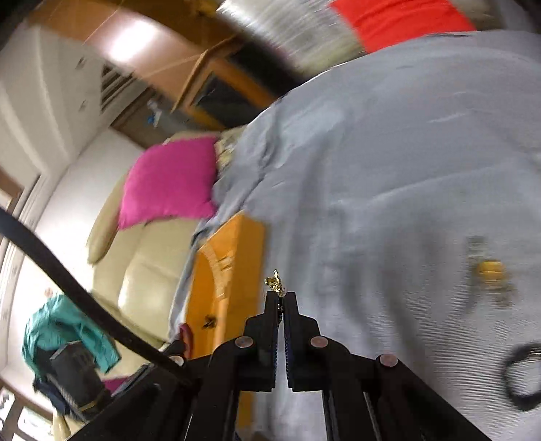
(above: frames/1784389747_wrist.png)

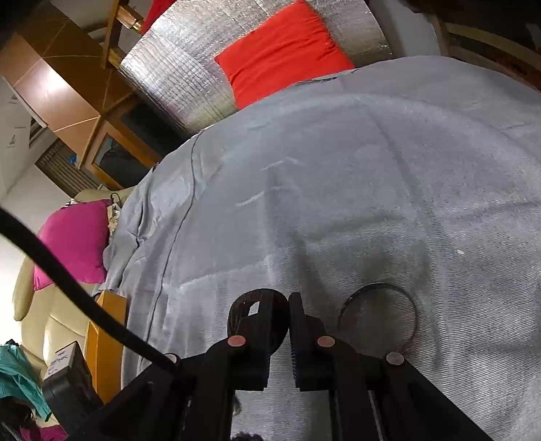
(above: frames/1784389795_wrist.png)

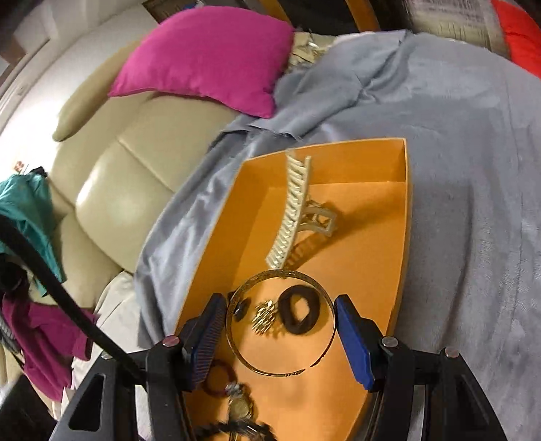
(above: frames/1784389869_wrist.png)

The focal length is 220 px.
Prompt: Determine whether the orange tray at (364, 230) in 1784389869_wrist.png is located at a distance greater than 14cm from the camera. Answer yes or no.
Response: yes

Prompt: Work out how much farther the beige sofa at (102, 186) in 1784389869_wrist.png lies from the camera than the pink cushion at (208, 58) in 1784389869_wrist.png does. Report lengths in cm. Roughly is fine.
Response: approx. 6cm

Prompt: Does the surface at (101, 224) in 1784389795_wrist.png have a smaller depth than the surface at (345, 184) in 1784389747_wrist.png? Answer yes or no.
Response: no

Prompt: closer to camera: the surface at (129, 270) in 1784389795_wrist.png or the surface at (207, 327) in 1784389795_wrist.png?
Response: the surface at (207, 327) in 1784389795_wrist.png

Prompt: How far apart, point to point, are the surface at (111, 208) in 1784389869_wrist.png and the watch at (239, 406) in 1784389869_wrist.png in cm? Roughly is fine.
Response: approx. 46cm

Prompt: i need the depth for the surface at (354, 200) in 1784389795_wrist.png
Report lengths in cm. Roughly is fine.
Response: approx. 21cm

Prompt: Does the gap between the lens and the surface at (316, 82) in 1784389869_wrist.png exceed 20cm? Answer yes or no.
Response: yes

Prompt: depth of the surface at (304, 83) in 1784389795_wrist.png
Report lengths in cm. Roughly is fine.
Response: approx. 52cm

